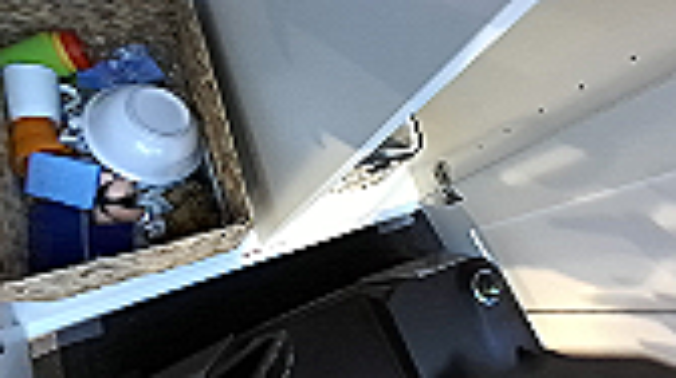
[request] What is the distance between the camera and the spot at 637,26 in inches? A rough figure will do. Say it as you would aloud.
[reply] Sixteen inches.
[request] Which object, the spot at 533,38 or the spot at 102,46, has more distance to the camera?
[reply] The spot at 102,46.
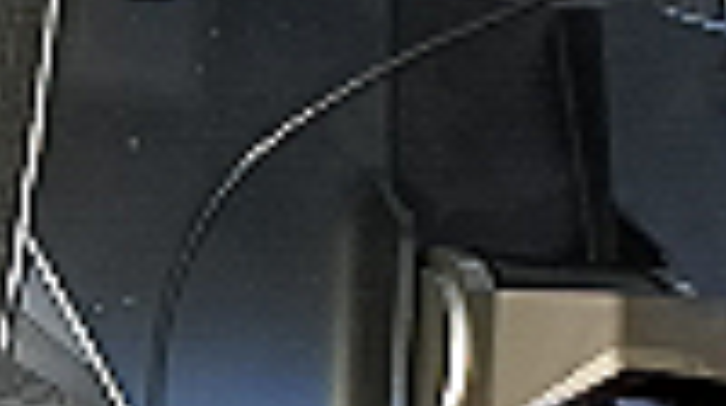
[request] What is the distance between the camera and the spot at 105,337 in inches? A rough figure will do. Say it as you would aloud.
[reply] Fourteen inches.
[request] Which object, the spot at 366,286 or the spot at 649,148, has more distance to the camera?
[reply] The spot at 649,148.
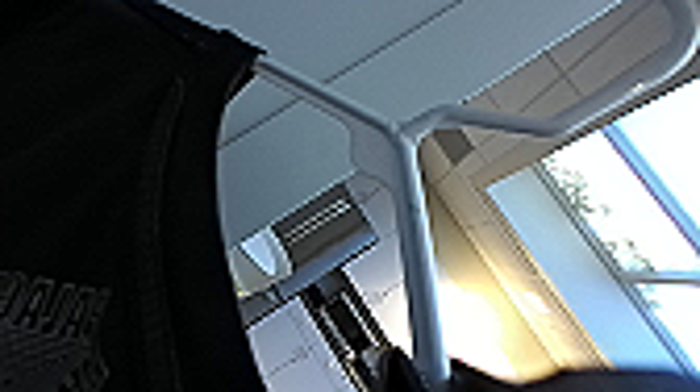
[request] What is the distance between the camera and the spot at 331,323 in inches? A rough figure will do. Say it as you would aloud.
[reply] One hundred forty-two inches.
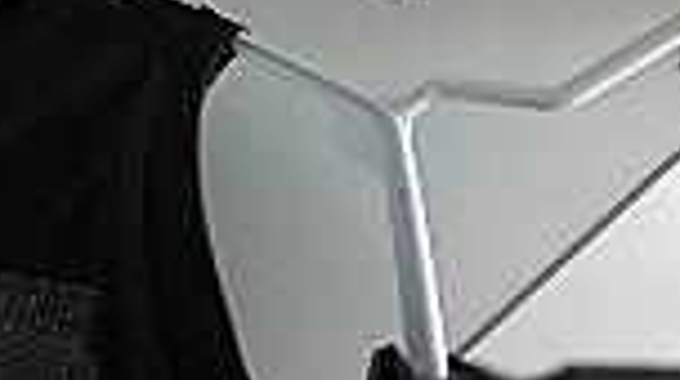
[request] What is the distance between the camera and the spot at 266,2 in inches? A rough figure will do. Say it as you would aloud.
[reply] Fourteen inches.
